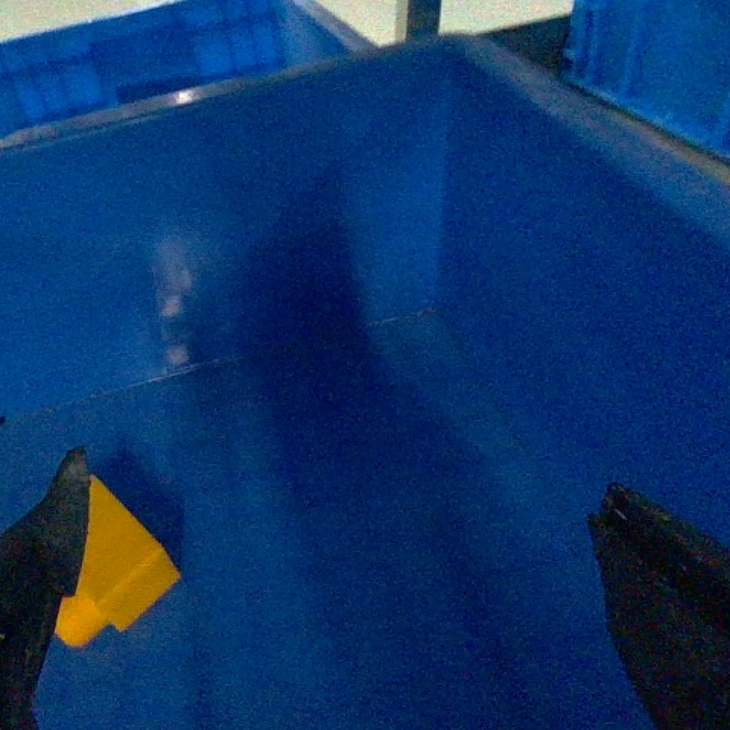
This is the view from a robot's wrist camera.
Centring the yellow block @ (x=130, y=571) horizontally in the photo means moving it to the right.
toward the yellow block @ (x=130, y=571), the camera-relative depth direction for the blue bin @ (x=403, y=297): closer
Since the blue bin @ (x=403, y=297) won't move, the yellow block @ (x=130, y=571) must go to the right in the image to meet it.
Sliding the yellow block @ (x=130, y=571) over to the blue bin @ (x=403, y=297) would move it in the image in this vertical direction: up.
